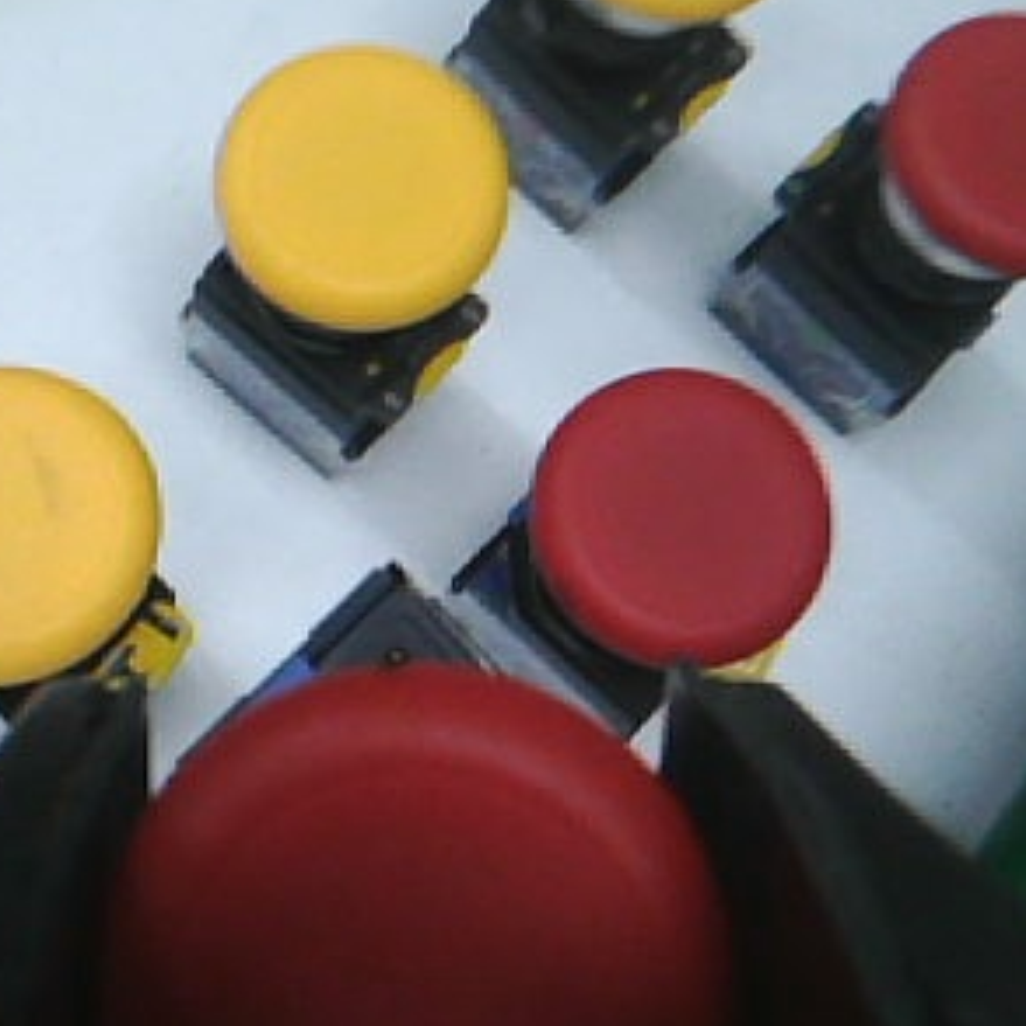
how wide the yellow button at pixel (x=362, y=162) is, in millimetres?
37 mm
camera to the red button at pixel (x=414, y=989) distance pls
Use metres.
0.100 m
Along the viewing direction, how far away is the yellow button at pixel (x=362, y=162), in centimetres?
21.9 cm
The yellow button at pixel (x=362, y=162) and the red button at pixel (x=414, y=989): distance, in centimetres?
13.6 cm
